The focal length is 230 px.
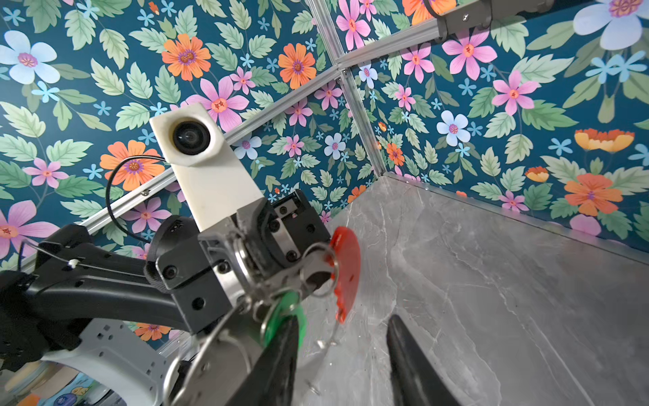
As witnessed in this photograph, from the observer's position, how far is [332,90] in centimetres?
76.6

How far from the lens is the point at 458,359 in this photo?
368 mm

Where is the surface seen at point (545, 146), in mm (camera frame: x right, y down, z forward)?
(382, -86, 412)

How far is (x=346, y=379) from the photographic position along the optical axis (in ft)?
1.38

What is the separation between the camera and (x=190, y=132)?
147 mm

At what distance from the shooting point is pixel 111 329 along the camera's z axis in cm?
33.9

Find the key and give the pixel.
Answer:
[284,313]

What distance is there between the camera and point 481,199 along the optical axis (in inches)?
23.22

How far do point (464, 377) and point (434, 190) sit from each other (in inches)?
17.98

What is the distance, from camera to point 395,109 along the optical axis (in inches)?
26.16

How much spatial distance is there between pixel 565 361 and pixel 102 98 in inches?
38.57

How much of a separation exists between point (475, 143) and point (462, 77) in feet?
0.46

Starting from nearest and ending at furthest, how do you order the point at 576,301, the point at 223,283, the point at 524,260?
the point at 223,283, the point at 576,301, the point at 524,260

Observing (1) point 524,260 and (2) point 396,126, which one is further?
(2) point 396,126

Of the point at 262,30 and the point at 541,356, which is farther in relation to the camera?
the point at 262,30

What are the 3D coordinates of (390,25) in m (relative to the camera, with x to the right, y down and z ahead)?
(0.126, -0.368, 0.520)

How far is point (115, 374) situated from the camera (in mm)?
333

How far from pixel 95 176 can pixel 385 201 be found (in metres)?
0.79
